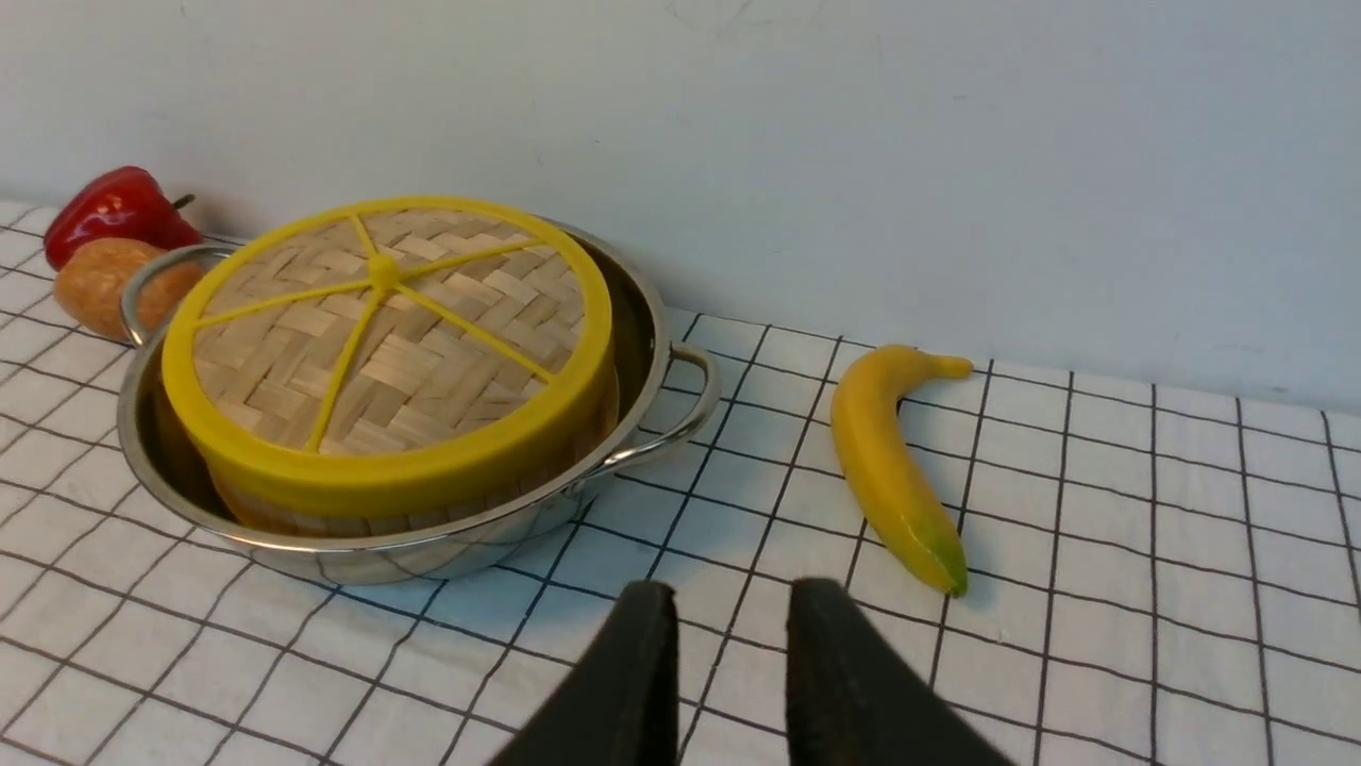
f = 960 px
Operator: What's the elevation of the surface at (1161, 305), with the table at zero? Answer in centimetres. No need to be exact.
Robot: About 5 cm.
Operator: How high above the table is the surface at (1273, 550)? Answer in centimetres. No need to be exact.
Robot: About 0 cm.
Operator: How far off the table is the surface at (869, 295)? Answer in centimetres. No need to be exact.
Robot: About 3 cm.
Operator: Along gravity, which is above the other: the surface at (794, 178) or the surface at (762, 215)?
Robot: The surface at (794, 178).
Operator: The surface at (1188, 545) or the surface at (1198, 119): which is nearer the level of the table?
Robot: The surface at (1188, 545).
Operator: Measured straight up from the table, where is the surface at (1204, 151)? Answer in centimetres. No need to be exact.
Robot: About 15 cm.
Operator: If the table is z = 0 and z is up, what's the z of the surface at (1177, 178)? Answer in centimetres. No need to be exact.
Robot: About 13 cm.
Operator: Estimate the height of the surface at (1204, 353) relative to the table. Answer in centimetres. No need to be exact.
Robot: About 2 cm.
